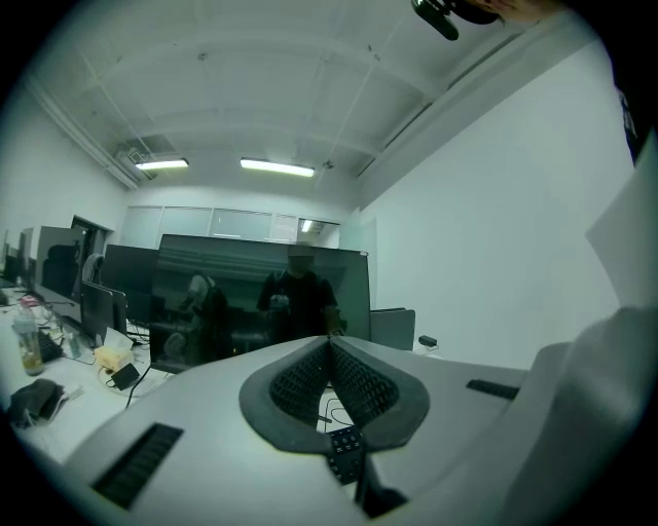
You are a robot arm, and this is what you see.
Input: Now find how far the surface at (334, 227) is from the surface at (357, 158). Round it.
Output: About 1.9m.
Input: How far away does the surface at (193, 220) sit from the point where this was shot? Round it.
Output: About 2.8m.
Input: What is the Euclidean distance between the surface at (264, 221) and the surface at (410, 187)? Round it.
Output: About 2.9m.
